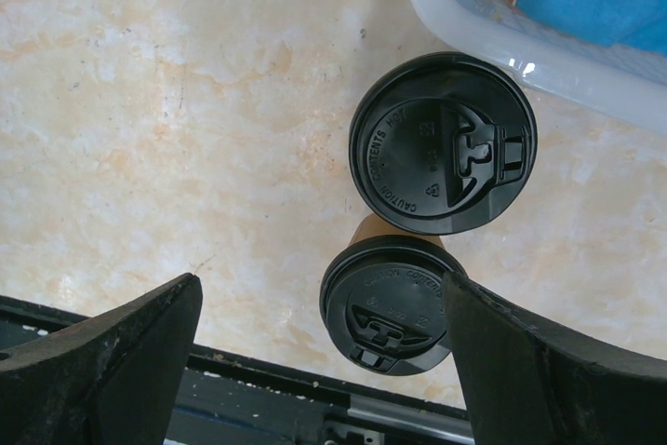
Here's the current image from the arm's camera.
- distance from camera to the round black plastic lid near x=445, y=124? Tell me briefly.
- Around 180 mm.
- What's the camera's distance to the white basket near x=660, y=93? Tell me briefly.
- Maybe 161 mm.
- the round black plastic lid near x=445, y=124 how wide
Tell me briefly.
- Probably around 84 mm.
